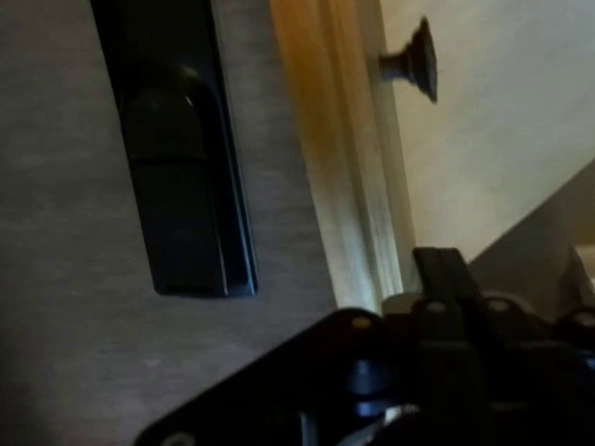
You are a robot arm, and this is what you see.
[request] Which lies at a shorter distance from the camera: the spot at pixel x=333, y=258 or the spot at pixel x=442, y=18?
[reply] The spot at pixel x=333, y=258 is nearer the lens.
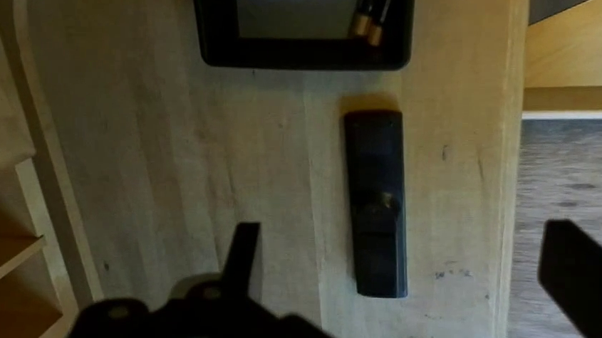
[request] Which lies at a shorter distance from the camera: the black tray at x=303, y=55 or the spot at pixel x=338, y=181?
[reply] The black tray at x=303, y=55 is nearer the lens.
